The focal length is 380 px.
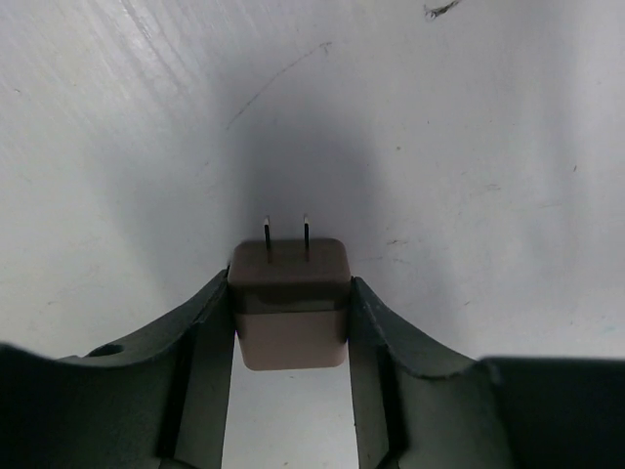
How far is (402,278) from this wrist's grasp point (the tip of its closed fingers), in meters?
0.046

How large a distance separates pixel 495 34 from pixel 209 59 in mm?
86

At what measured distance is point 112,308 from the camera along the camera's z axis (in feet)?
0.515

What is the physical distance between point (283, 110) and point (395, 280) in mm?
84

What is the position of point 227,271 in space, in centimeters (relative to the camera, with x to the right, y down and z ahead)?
(-3.2, 1.3, 14.4)

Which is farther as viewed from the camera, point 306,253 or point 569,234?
point 569,234

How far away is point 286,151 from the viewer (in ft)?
0.419

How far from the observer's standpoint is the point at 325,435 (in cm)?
21.7

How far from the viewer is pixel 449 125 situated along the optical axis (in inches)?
5.03

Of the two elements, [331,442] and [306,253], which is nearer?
[306,253]

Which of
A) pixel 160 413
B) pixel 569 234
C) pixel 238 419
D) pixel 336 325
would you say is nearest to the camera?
pixel 160 413

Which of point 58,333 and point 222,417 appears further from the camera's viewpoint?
point 58,333

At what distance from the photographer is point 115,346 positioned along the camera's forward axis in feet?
0.255

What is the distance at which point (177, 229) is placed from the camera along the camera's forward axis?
140 mm

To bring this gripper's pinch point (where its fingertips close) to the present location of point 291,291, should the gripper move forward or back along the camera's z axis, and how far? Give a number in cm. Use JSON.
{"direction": "back", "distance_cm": 2.5}

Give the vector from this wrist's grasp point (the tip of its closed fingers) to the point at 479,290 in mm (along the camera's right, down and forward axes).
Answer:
(80, 6, 18)

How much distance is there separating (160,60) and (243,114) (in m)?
0.028

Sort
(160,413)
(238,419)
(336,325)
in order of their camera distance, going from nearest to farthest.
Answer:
(160,413) < (336,325) < (238,419)

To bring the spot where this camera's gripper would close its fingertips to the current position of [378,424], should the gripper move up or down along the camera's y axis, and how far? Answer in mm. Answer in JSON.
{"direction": "down", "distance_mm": 19}

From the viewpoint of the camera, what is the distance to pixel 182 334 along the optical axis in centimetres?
8.5

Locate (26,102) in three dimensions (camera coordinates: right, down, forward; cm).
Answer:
(-8.5, -4.0, 11.3)

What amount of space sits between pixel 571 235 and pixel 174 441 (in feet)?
0.534

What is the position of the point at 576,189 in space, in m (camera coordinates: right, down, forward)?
(0.102, -0.018, 0.145)

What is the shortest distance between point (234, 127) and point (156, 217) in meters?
0.044

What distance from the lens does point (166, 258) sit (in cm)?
14.6

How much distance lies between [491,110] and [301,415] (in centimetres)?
17.3

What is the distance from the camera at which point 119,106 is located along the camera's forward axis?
0.382 feet
